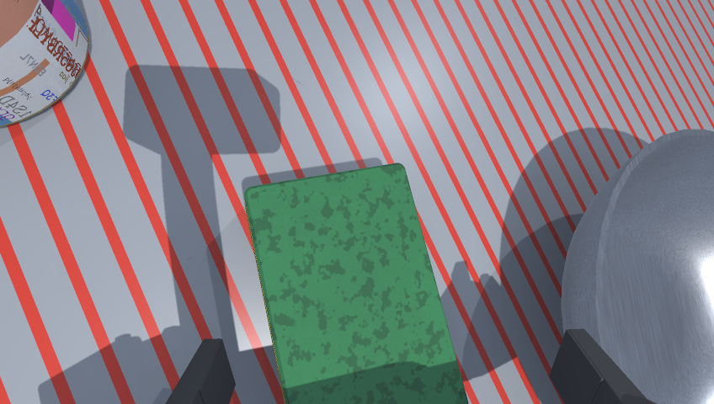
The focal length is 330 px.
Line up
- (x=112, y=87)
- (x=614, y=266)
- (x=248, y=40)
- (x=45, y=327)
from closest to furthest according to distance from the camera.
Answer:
1. (x=45, y=327)
2. (x=112, y=87)
3. (x=248, y=40)
4. (x=614, y=266)

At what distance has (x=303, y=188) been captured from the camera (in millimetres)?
119

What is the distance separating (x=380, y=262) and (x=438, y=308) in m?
0.029

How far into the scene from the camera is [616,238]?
0.625 ft

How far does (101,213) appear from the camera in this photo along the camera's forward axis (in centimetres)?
12.2

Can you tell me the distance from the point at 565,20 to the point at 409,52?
0.128 meters

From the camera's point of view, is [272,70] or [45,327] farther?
[272,70]

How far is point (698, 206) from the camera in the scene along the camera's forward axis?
0.189 metres

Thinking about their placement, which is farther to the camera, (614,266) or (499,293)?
(614,266)

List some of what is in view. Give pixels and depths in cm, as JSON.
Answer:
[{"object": "bowl", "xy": [651, 269], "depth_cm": 19.5}, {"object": "sponge", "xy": [351, 290], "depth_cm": 11.7}]

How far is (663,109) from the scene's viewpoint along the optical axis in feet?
0.777

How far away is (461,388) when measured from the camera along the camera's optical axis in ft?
0.400

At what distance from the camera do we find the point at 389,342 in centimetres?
11.7

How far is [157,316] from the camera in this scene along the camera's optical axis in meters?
0.120

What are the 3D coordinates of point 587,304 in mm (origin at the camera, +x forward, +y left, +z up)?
(121, -84, -37)

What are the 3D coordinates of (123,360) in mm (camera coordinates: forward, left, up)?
(115, 81, -55)

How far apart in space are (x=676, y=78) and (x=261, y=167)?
311 mm

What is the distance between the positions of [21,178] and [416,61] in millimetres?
176
